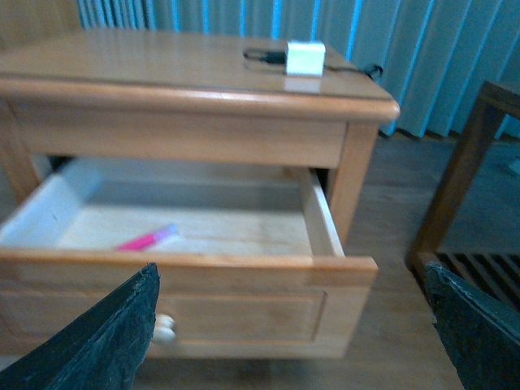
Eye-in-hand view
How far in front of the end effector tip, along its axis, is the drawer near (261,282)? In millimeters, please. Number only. 125
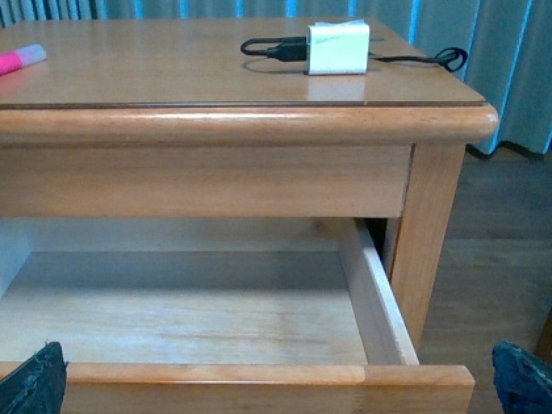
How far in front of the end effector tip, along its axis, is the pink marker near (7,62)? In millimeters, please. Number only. 388
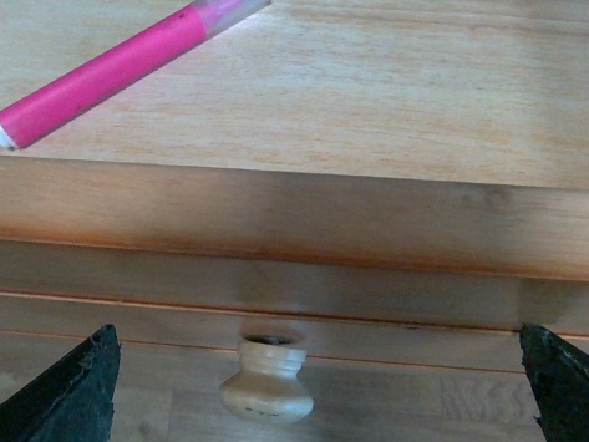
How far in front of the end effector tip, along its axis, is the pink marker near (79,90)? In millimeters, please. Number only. 116
